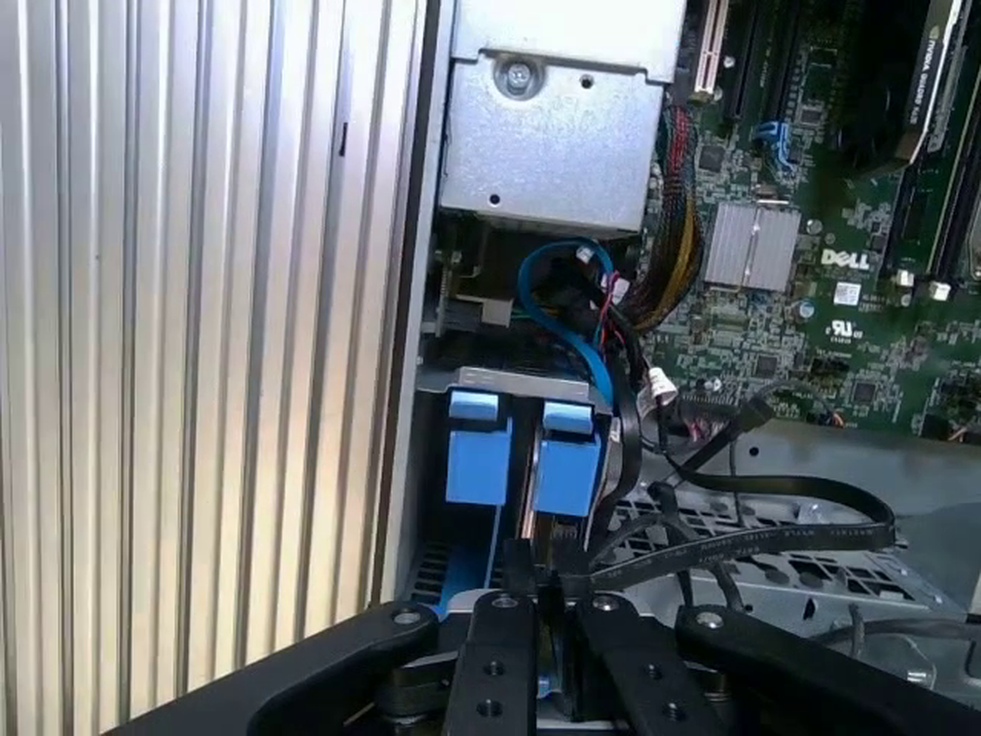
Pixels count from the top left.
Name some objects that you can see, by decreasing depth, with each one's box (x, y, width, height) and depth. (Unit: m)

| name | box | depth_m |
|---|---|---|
| green computer motherboard | [650, 0, 331, 442] | 0.329 |
| multicolored wire bundle | [624, 104, 81, 230] | 0.252 |
| black graphics card | [840, 0, 130, 175] | 0.249 |
| blue cable | [517, 239, 98, 167] | 0.246 |
| black flat cable | [590, 360, 54, 184] | 0.242 |
| black flat cable | [811, 618, 170, 28] | 0.240 |
| silver metal power supply | [440, 0, 245, 233] | 0.178 |
| black flat cable | [592, 457, 303, 132] | 0.173 |

